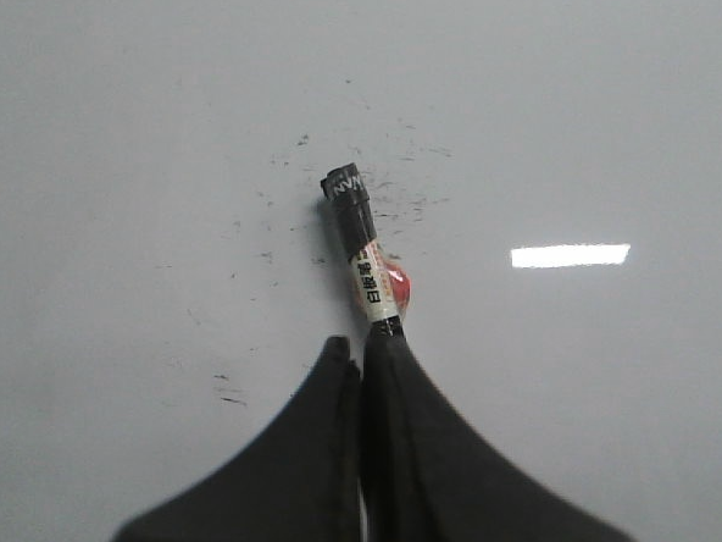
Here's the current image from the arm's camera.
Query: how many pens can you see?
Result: just one
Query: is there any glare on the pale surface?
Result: yes, there's a bright white reflection on the right side.
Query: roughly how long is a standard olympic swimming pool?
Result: 50 metres
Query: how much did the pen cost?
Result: can't tell from the photo
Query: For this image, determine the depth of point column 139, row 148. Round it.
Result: 33 cm
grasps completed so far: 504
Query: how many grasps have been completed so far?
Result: 504 grasps
